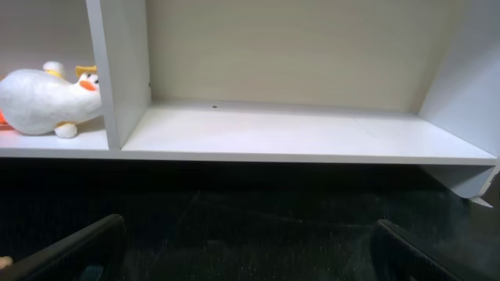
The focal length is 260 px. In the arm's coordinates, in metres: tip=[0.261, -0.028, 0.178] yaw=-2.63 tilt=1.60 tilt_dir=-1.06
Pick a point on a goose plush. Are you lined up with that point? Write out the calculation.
Goose plush: pixel (43, 101)
Where the gripper would land if lowered vertically: below the image
Offset right in the image ≈ -0.232 m
Offset up in the image ≈ 0.196 m
Image right, in the arm's axes = (cos(yaw), sin(yaw)) = (cos(-2.63), sin(-2.63)) = (-0.872, -0.490)
Image up, in the arm's axes = (-sin(yaw), cos(yaw)) = (0.490, -0.872)
Move = offset right * image right + offset up * image up = -0.232 * (-0.872, -0.490) + 0.196 * (0.490, -0.872) = (0.298, -0.057) m
New position = tip + move = (0.261, -0.028) + (0.298, -0.057) = (0.559, -0.085) m
Length of the move = sqrt(0.298^2 + (-0.057)^2) = 0.303 m
Lined up (within 0.02 m)? 0.303 >= 0.02, so no
